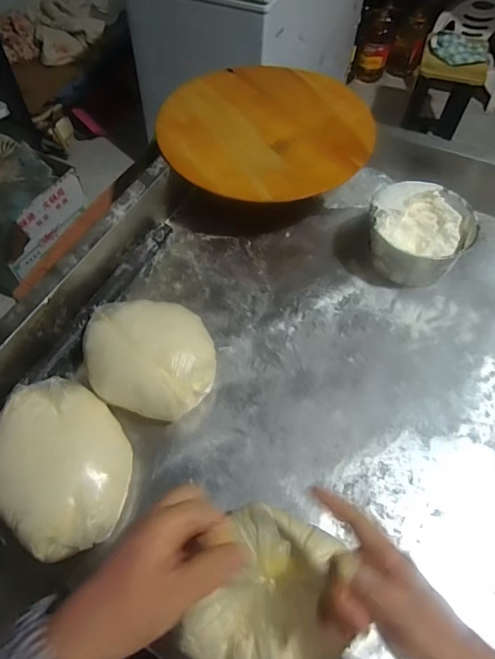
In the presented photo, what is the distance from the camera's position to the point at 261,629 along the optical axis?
41.1 centimetres

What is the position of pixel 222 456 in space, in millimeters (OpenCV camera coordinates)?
(-33, 153, 566)

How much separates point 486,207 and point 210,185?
0.47m

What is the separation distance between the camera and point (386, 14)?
2185mm

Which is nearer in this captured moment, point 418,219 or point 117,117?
point 418,219

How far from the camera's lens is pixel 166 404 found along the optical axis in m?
0.55

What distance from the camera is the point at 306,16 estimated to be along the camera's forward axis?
1.41 meters

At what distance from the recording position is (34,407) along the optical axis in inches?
20.36

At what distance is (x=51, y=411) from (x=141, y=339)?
131 mm

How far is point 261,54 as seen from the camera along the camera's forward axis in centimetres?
126.1

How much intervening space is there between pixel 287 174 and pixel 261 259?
0.461ft

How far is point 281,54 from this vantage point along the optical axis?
1.38 meters

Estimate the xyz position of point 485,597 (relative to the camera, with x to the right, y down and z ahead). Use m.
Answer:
(0.241, 0.270, 0.512)

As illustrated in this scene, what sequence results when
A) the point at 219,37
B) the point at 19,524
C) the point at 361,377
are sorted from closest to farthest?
the point at 19,524 < the point at 361,377 < the point at 219,37

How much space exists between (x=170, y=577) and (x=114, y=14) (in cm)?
285.1

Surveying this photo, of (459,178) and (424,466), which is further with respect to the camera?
(459,178)

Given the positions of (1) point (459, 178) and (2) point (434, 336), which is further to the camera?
(1) point (459, 178)

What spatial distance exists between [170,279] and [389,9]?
7.487ft

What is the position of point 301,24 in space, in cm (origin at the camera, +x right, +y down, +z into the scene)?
(18.1, -101.4, 140.2)

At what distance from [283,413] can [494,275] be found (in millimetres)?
411

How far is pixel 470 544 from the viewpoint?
0.53 metres

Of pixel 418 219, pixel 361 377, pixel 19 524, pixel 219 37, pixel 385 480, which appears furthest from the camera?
pixel 219 37

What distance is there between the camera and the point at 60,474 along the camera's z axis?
48.9 cm
